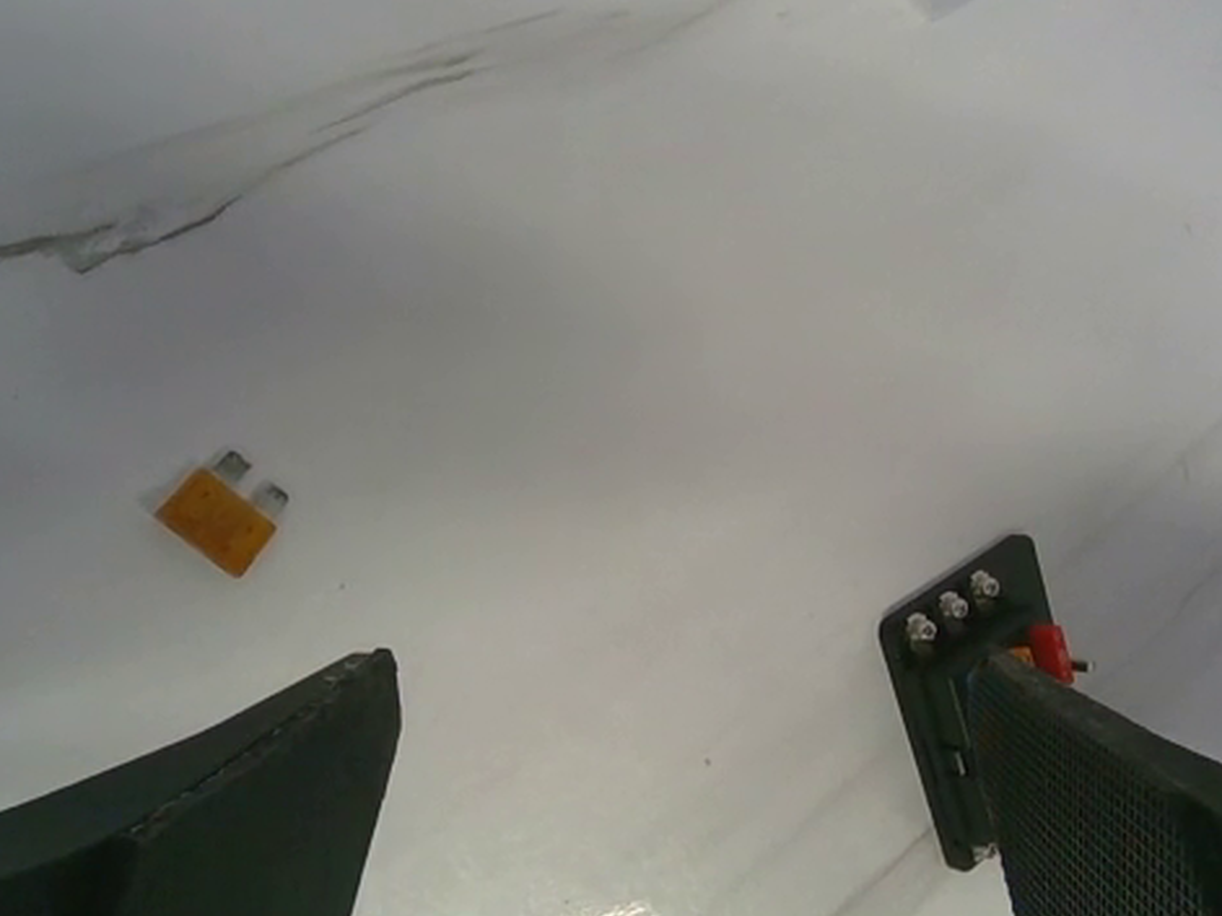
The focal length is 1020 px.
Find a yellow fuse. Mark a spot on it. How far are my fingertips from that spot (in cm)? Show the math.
Where the fingertips would meet: pixel (640, 664), depth ~ 15.0 cm
Yellow fuse: pixel (229, 525), depth ~ 19.4 cm
Ahead = object depth - fingertip depth = 19.4 - 15.0 = 4.4 cm
Right of the fingertips ~ -8.1 cm
Down from the fingertips ~ -2.1 cm
Straight-line distance = sqrt(ahead**2 + right**2 + down**2) = sqrt(4.4**2 + (-8.1)**2 + (-2.1)**2) = 9.5 cm
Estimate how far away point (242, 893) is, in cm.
10.5
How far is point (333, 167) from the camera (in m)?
0.20
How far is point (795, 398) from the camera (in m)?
0.27
